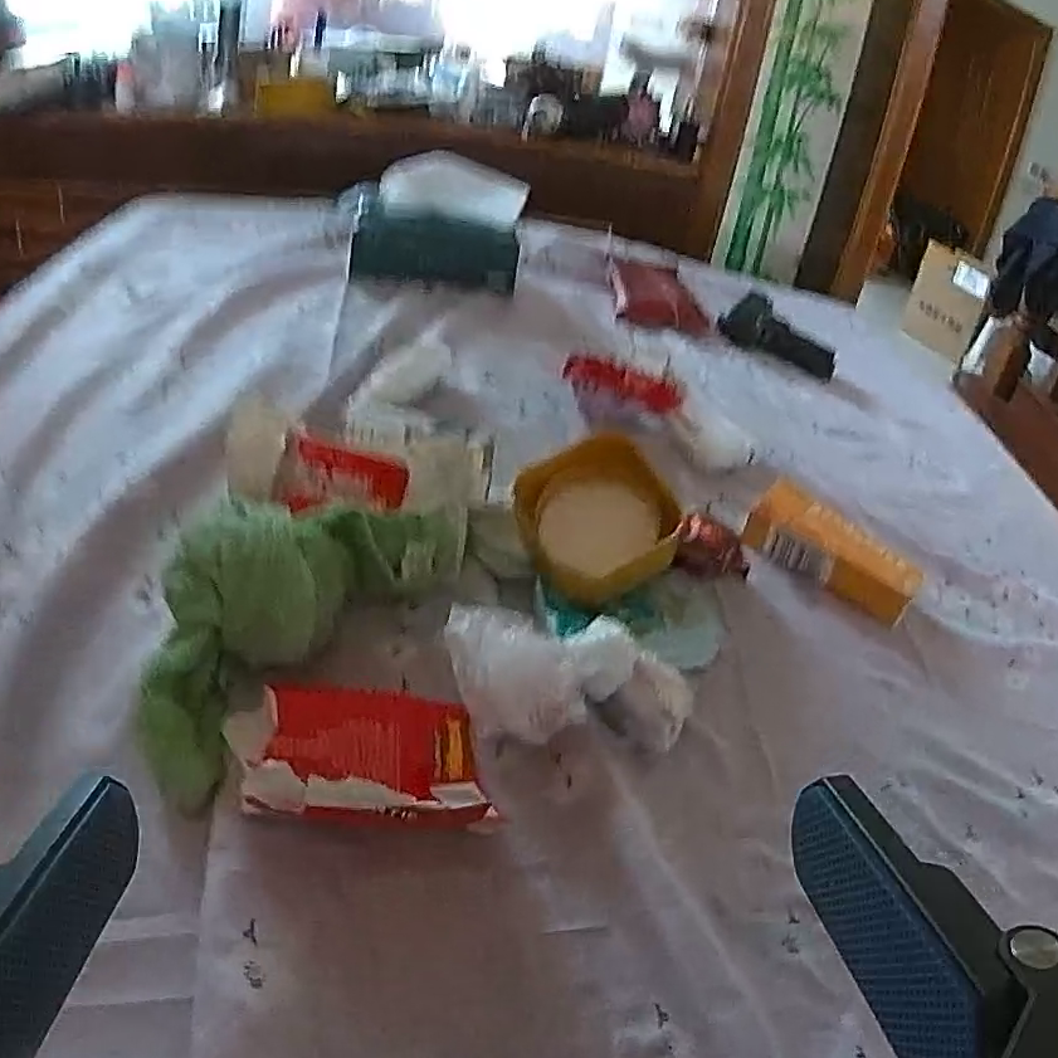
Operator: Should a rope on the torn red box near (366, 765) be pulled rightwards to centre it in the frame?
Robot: yes
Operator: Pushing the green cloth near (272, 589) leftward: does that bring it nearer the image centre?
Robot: no
